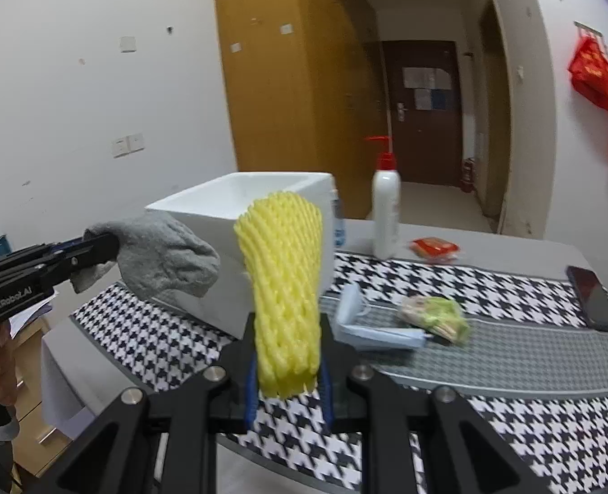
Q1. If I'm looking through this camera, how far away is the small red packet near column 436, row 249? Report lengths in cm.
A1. 42.2 centimeters.

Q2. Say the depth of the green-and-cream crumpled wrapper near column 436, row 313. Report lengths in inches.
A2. 11.1 inches.

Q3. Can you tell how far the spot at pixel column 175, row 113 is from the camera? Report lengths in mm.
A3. 1235 millimeters.

